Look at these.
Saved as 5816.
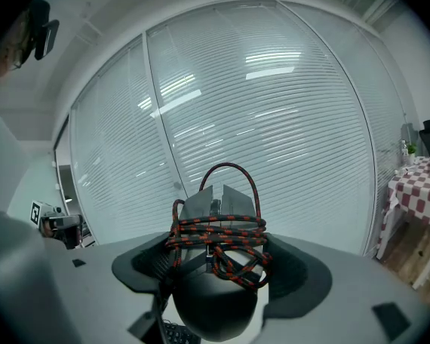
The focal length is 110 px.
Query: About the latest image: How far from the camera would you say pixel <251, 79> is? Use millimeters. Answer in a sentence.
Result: I'd say 458mm.
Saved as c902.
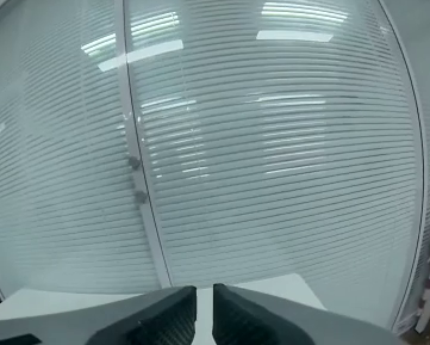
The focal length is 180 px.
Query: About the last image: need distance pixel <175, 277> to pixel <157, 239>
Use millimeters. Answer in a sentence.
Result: It comes to 148mm.
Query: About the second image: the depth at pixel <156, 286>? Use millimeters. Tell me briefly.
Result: Approximately 532mm.
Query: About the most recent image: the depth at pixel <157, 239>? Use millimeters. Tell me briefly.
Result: About 531mm from the camera.
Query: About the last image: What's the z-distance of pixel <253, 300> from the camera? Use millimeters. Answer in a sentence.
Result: It's roughly 73mm from the lens.
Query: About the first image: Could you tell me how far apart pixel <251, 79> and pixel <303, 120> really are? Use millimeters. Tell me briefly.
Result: About 318mm apart.
